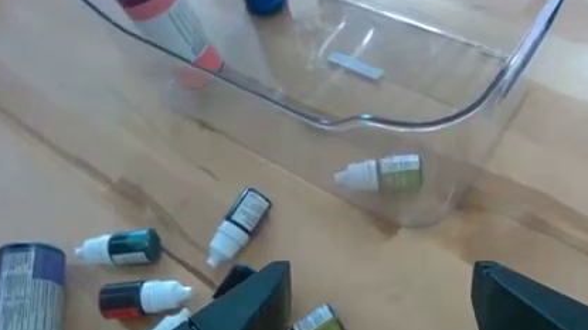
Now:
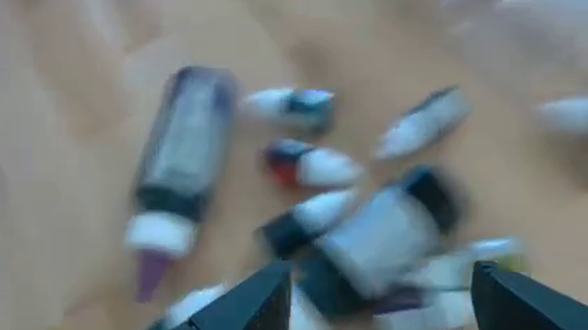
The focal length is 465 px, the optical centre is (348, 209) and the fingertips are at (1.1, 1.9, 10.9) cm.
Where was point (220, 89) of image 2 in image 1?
[41, 256]
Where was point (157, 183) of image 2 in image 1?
out of view
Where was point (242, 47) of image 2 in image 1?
[61, 206]
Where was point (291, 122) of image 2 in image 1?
[119, 263]
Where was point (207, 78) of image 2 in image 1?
[23, 252]
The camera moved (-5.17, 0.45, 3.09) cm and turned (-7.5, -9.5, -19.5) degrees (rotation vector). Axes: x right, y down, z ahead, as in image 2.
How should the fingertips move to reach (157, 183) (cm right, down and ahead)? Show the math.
Same point in image 1: out of view, so can't triangulate
Estimated depth ≈ 21.4 cm
Right of the camera = (x - centre x) * depth / focal length = (157 - 348) * 21.4 / 465 = -8.8 cm
Down from the camera = (y - centre y) * depth / focal length = (183 - 209) * 21.4 / 465 = -1.2 cm
From the fingertips = (right, down, depth) - fingertips = (-8.8, -1.2, 21.4) - (1.1, 1.9, 10.9) = (-9.9, -3.1, 10.5) cm
Between the fingers? no
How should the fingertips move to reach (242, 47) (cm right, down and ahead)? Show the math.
Same point in image 1: (61, 206)
Lens distortion: small
With the camera's turn undone = (61, 206) rotated by (7.5, 9.5, 19.5) degrees = (178, 70)
Disparity in x = 178 - 242 = -64 px
Pixels from centre = 178 - 348 = -170 px
Depth = (focal length * move right - pixels from centre * move ahead) / disparity = (465 * (-5.17) - (-170) * 3.09) / (-64) = (-2404.05 - (-525.3)) / (-64) = -1878.75 / (-64) = 29.4 cm
Right of the camera = (x - centre x) * depth / focal length = (242 - 348) * 29.4 / 465 = -6.7 cm
Down from the camera = (y - centre y) * depth / focal length = (47 - 209) * 29.4 / 465 = -10.2 cm
From the fingertips = (right, down, depth) - fingertips = (-6.7, -10.2, 29.4) - (1.1, 1.9, 10.9) = (-7.8, -12.1, 18.5) cm
Between the fingers? no
